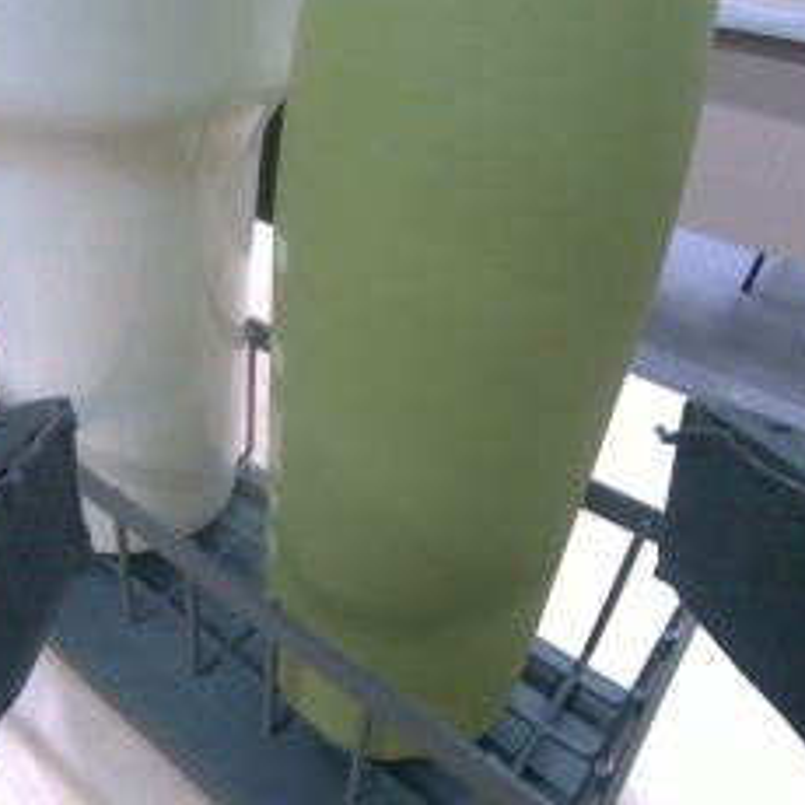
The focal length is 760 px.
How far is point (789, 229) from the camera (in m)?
1.361
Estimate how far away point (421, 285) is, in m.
0.113
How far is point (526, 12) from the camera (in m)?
0.092
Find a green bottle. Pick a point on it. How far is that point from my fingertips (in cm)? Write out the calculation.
Where the fingertips would meet: at (360, 429), depth ~ 11.2 cm
Green bottle: at (495, 103), depth ~ 9.7 cm
Ahead = object depth - fingertip depth = 9.7 - 11.2 = -1.5 cm
Right of the fingertips ~ 1.6 cm
Down from the fingertips ~ -4.3 cm
Total distance = sqrt(ahead**2 + right**2 + down**2) = sqrt((-1.5)**2 + 1.6**2 + (-4.3)**2) = 4.8 cm
